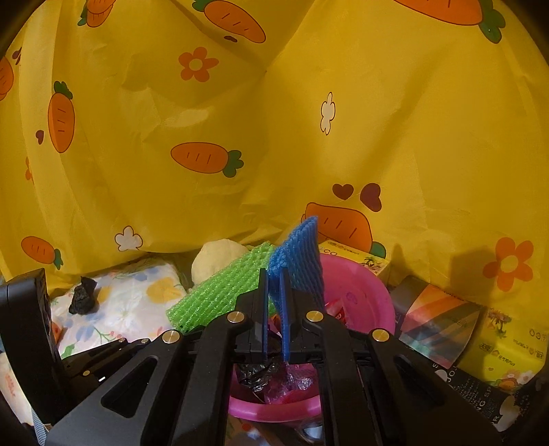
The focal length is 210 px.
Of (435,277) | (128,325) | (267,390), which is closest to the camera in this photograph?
(267,390)

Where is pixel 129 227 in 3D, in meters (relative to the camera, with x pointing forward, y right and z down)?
(0.379, -0.305, 0.006)

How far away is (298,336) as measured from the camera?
7.1 cm

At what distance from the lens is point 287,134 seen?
1.388 ft

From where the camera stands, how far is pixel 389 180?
28.1 cm

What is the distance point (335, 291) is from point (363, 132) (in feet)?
0.77

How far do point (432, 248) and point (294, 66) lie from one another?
39.8 centimetres

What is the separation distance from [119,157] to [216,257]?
31.7cm

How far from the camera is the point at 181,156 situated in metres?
0.45

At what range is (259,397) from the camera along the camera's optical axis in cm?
17.7

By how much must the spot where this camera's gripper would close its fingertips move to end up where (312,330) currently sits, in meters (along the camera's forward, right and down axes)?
(-0.056, 0.014, 0.004)

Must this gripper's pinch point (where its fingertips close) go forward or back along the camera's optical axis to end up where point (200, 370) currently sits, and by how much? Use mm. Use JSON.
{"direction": "back", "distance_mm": 79}

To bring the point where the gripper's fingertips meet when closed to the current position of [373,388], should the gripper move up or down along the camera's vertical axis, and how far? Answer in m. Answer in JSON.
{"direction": "down", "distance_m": 0.018}

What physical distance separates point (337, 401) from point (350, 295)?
246 millimetres

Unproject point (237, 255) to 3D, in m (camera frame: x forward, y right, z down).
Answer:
(0.432, -0.074, 0.064)

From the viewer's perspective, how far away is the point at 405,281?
29.1 cm

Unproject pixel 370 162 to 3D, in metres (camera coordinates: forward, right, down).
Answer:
(0.284, 0.145, -0.093)

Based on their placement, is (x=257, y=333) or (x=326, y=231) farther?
(x=326, y=231)

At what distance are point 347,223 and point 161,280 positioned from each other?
40.0cm

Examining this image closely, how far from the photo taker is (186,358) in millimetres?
61

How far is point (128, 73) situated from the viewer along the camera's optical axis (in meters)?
0.31

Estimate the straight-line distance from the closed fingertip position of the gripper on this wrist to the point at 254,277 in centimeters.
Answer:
4.9

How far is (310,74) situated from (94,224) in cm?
51.3

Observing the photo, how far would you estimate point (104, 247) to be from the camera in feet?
1.19

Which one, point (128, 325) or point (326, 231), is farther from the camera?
point (326, 231)

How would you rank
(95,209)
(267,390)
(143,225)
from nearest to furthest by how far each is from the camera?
(267,390), (95,209), (143,225)

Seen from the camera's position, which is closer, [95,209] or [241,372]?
[241,372]
